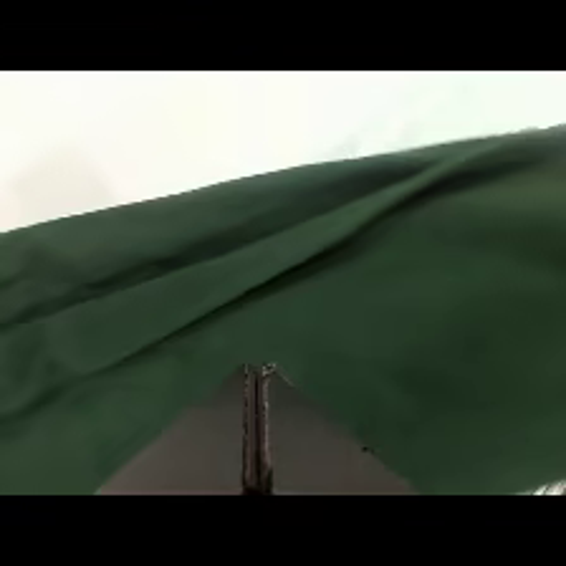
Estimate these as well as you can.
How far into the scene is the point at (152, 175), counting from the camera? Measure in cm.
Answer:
31.0 cm
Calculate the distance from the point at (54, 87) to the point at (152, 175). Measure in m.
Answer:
0.061 m
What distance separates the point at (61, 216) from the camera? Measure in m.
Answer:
0.279 m
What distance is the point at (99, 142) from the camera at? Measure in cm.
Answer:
29.4 cm
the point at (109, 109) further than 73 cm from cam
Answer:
no
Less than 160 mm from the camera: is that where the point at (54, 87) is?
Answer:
no
